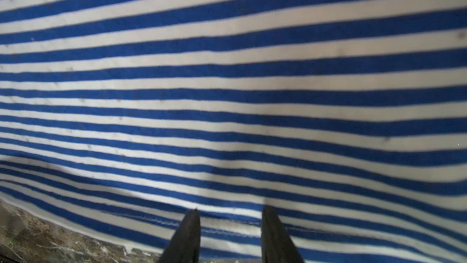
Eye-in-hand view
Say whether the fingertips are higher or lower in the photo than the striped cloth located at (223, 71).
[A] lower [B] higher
A
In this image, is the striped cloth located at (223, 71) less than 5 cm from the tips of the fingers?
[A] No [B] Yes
A
